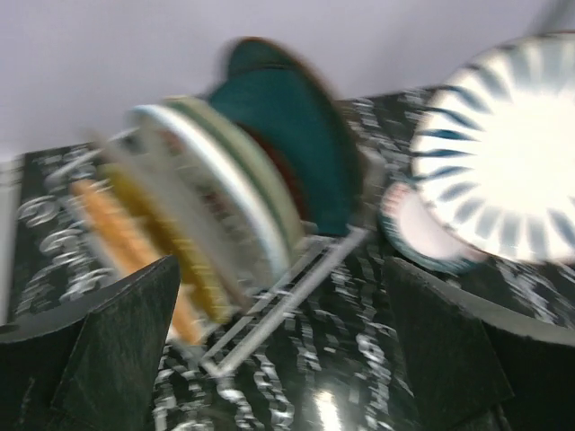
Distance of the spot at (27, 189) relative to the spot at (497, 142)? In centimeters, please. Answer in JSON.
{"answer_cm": 75.3}
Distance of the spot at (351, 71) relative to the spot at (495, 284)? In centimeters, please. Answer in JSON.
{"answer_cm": 49.7}
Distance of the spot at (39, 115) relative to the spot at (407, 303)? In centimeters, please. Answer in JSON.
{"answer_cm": 73.1}
